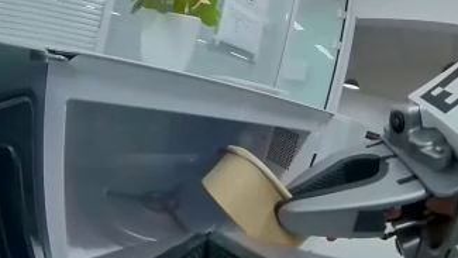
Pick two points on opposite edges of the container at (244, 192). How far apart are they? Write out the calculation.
Real span ~ 4.9 cm
Edge pixels: (235, 224), (279, 180)
Span in the image = sqrt((279 - 235)**2 + (224 - 180)**2) = 62 px
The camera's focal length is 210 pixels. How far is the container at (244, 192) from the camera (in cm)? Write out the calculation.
Distance from the camera = focal length * real span / span in the image = 210 * 4.9 / 62 = 16.6 cm
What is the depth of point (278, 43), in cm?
133.1
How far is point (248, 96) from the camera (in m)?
0.201
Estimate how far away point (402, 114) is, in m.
0.130
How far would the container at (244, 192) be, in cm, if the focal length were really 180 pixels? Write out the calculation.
Distance from the camera = focal length * real span / span in the image = 180 * 4.9 / 62 = 14.2 cm
